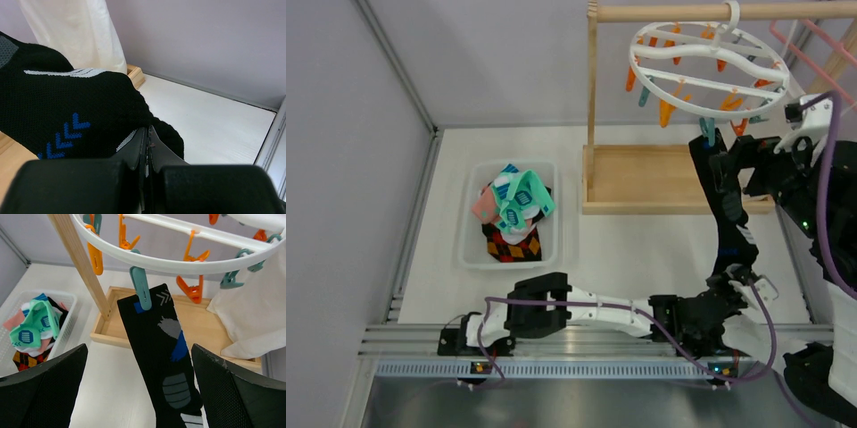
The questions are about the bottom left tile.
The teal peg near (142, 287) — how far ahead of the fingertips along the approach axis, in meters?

0.095 m

